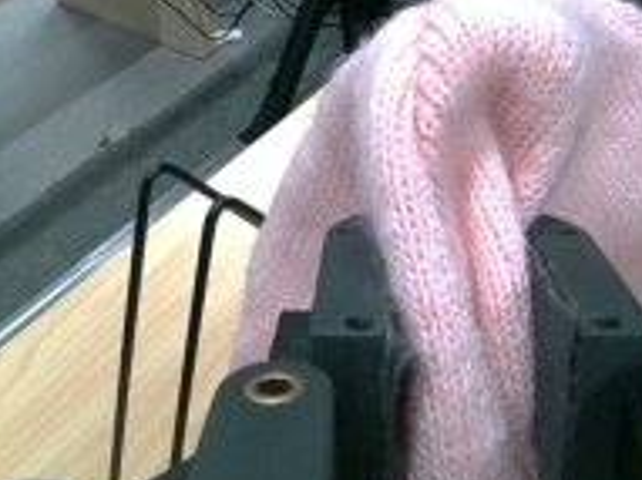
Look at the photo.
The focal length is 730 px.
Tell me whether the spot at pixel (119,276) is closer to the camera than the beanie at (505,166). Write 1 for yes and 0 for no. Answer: 0
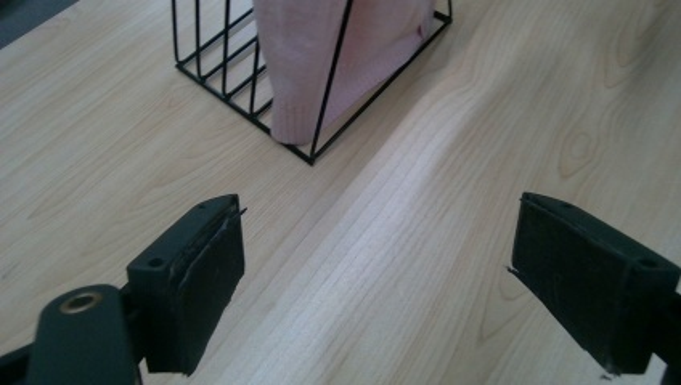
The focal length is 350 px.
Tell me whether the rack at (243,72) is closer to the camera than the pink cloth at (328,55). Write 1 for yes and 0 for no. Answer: 0
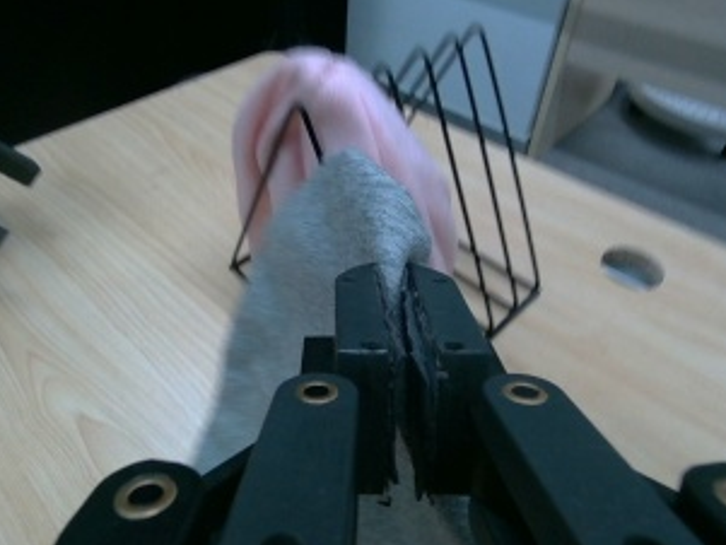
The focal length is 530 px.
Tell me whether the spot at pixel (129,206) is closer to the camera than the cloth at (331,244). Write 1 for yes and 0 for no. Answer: 0
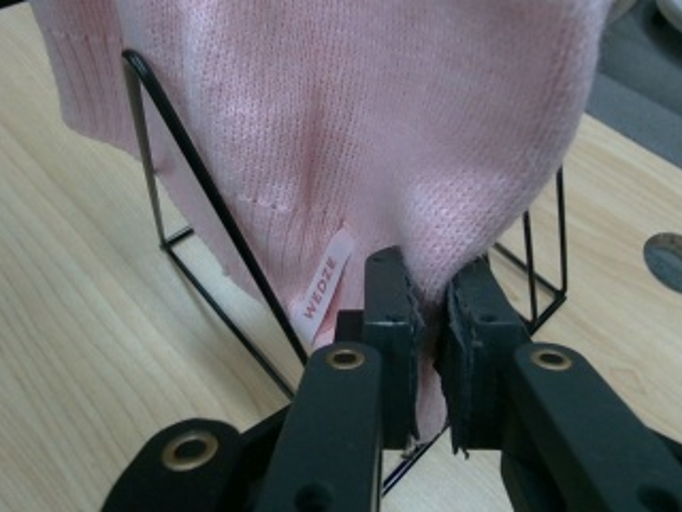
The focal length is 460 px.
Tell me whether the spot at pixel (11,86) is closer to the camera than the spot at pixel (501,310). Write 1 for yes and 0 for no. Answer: 0
